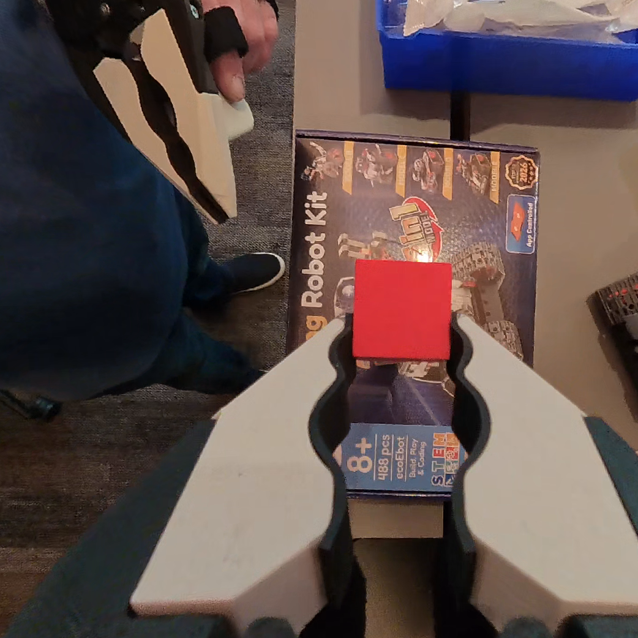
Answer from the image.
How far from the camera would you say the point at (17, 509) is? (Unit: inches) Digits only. 63.4
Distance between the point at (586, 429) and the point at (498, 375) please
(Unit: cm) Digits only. 2.2
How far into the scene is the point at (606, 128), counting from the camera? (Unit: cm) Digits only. 49.4
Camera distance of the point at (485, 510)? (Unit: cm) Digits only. 6.9
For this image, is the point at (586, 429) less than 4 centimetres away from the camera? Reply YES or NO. NO
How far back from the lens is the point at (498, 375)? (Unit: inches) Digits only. 3.9
